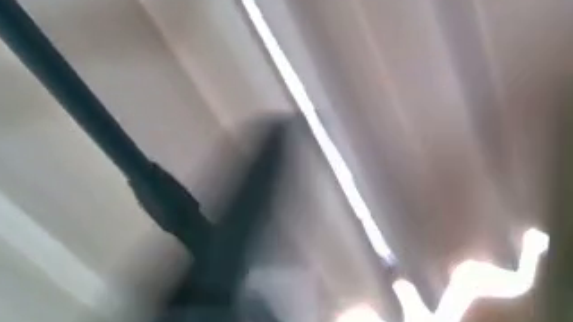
I want to know how far the point at (369,110) is from the camera.
A. 31.7 in
B. 52.4 in
A
So how much further back is the point at (495,215) than the point at (350,106), then?
A. 4.7 in
B. 16.6 in
C. 8.9 in
C
If I'm looking through this camera, how far away is the point at (468,285)?
A. 21.9 in
B. 45.7 in
C. 10.5 in
D. 5.0 in
B
is the camera less than 20 in away from the point at (95,263)
A. No
B. Yes
A
What's the range from the camera to the point at (0,229)?
A. 173.8 in
B. 32.6 in
C. 99.5 in
D. 57.0 in
B
